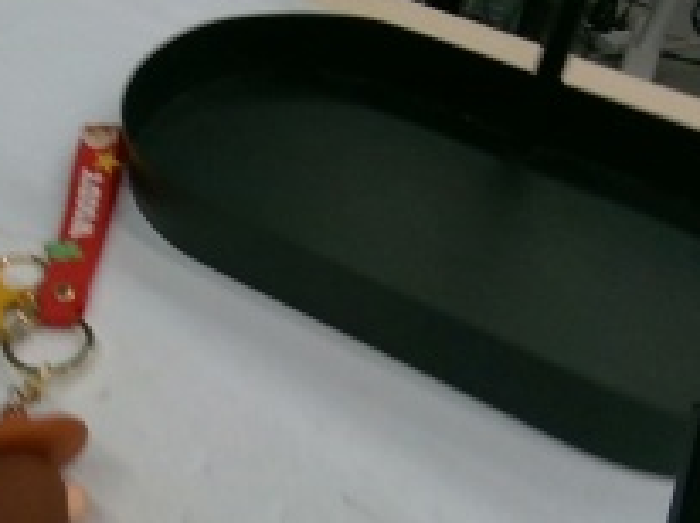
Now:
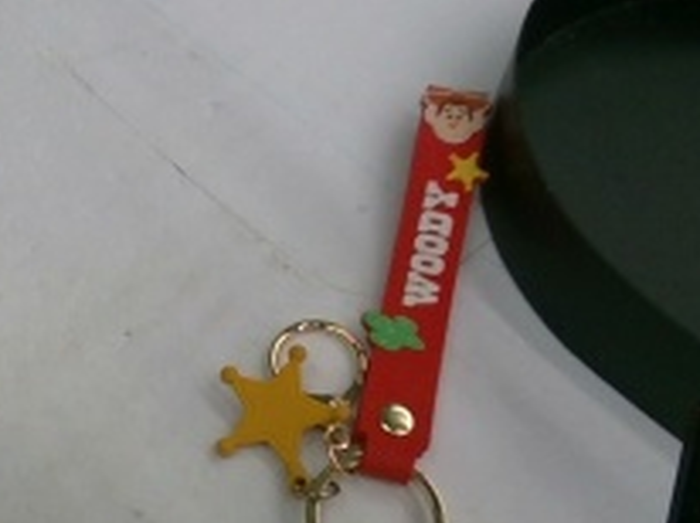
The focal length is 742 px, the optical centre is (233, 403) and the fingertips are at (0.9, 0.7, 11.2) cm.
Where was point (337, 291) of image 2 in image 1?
[32, 239]
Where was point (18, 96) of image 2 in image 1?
out of view
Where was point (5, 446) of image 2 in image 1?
out of view
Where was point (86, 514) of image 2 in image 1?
out of view
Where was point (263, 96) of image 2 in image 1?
out of view
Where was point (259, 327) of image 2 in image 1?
out of view
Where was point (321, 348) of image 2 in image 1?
[18, 266]
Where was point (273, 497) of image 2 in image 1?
out of view
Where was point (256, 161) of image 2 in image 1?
out of view
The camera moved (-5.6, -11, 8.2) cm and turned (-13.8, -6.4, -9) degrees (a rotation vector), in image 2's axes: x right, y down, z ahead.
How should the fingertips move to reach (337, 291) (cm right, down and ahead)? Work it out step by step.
Match in image 1: (32, 239)
Lens distortion: small
With the camera's turn undone = (32, 239) rotated by (13.8, 6.4, 9) degrees = (149, 18)
Parallax in y = 18 - 291 = -273 px
Pixels from centre = 18 - 403 = -385 px
Depth = (focal length * move down - pixels from centre * move ahead) / parallax = (742 * (-11) - (-385) * 8.2) / (-273) = (-8162 - (-3157)) / (-273) = -5005 / (-273) = 18.3 cm
Right of the camera = (x - centre x) * depth / focal length = (337 - 233) * 18.3 / 742 = 2.6 cm
Down from the camera = (y - centre y) * depth / focal length = (291 - 403) * 18.3 / 742 = -2.8 cm
From the fingertips = (right, down, depth) - fingertips = (2.6, -2.8, 18.3) - (0.9, 0.7, 11.2) = (1.7, -3.5, 7.1) cm
Is that point where the fingertips would close? no
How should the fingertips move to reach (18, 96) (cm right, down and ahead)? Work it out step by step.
Match in image 1: out of view, so can't triangulate
Estimated depth ~ 20.7 cm
Right of the camera = (x - centre x) * depth / focal length = (18 - 233) * 20.7 / 742 = -6.0 cm
Down from the camera = (y - centre y) * depth / focal length = (96 - 403) * 20.7 / 742 = -8.6 cm
From the fingertips = (right, down, depth) - fingertips = (-6.0, -8.6, 20.7) - (0.9, 0.7, 11.2) = (-6.9, -9.3, 9.5) cm
Is that point where the fingertips would close? no
